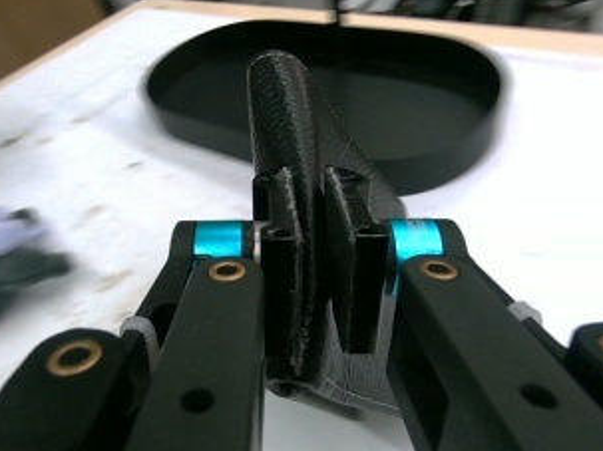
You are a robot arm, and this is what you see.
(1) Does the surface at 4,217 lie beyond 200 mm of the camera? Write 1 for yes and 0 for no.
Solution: 1
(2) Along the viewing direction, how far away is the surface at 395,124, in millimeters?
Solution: 312
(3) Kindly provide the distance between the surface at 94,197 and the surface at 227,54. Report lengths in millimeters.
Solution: 203
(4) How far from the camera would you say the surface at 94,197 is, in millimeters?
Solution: 317
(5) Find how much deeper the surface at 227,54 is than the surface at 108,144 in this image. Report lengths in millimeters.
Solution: 62
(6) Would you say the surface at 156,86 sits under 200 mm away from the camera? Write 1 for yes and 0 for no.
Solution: 0
